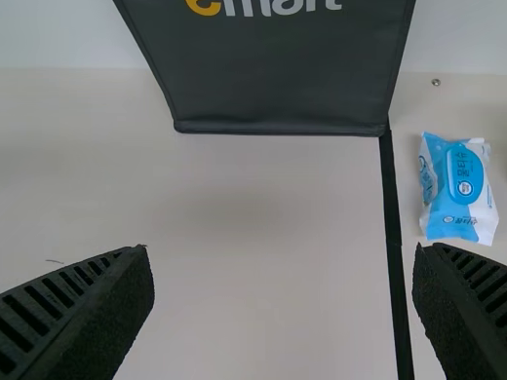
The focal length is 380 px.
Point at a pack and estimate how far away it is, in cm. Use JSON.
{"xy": [459, 206], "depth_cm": 43.4}
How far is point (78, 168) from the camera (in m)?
0.507
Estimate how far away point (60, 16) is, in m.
0.510
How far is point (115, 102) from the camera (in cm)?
55.6
